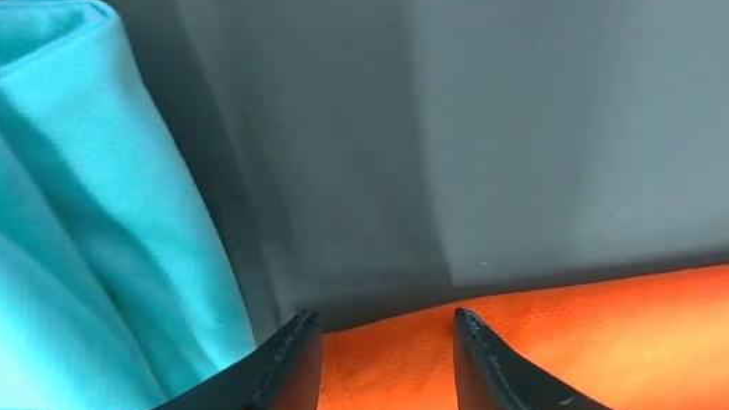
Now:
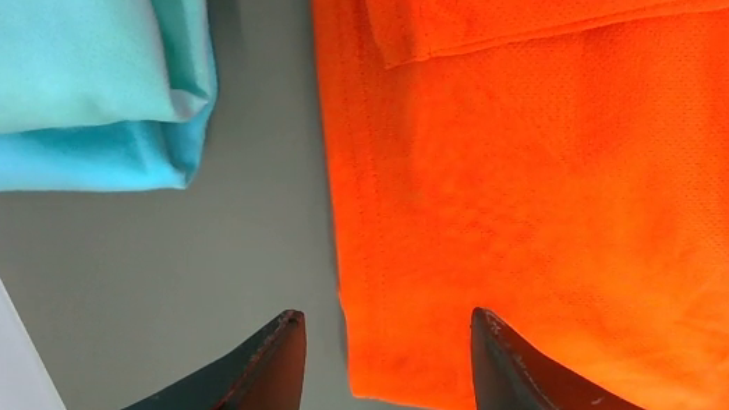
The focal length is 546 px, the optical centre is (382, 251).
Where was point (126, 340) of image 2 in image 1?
out of view
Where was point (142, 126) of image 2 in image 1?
out of view
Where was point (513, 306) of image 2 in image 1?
out of view
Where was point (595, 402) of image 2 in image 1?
on the gripper
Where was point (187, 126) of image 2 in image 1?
out of view
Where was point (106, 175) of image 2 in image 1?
out of view
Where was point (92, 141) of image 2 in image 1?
out of view
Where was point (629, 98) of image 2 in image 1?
out of view
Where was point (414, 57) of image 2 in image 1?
out of view
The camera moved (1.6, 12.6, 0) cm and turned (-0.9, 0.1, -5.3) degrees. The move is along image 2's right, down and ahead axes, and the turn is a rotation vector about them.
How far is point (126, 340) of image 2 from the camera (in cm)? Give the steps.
Match in image 1: out of view, so can't triangulate
Depth: about 29.3 cm
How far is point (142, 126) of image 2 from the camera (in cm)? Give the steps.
Match in image 1: out of view, so can't triangulate
Depth: about 18.7 cm
